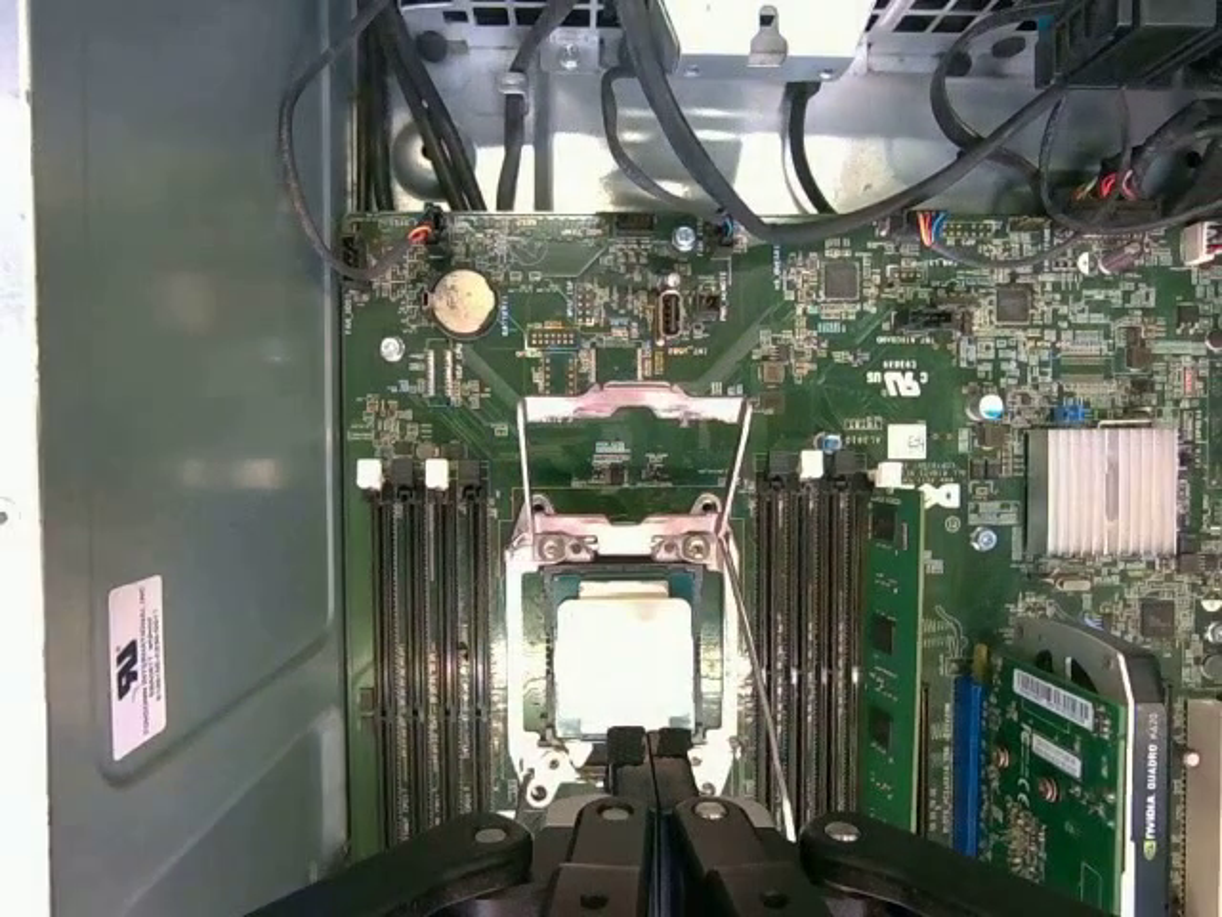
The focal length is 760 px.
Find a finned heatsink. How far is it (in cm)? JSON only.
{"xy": [1100, 486], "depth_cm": 24.5}
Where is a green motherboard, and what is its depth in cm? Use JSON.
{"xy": [898, 371], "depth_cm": 25.1}
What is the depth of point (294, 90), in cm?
20.4
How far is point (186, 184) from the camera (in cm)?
15.1
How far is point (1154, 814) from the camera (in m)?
0.19
